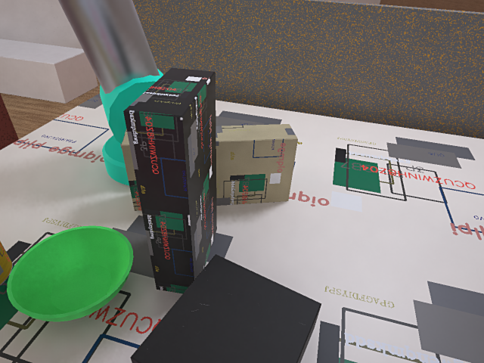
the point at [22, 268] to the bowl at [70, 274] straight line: 0.04 meters.
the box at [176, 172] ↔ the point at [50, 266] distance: 0.18 meters.
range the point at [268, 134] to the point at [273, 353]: 0.22 meters.
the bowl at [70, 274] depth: 0.31 meters.
